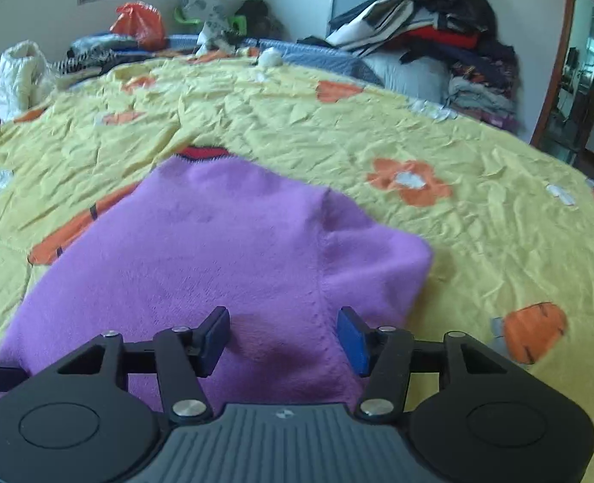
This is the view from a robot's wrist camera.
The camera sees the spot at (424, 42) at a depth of 1437 millimetres.
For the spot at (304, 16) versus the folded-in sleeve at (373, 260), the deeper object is the spot at (304, 16).
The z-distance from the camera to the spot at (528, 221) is 281 millimetres.
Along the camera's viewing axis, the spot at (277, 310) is 165 millimetres out.
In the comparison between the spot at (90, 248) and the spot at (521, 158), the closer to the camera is the spot at (90, 248).
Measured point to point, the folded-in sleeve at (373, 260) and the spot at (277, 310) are 72 millimetres apart.
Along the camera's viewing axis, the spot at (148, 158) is 329 millimetres out.
